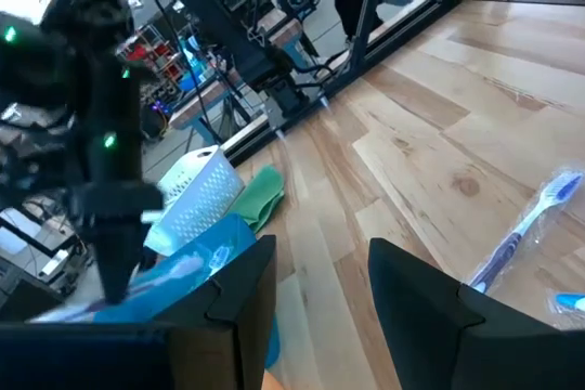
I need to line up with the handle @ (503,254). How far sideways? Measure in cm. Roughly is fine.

Right by 15 cm.

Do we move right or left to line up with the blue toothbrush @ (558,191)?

Right.

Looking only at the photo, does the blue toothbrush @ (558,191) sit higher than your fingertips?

Yes.

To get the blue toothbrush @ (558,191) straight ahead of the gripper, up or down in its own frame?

Down.

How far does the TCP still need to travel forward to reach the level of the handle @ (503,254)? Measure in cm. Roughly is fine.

13 cm.

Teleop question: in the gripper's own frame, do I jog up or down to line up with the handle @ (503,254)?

Down.

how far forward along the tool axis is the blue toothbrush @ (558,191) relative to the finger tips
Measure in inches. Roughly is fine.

6 in.

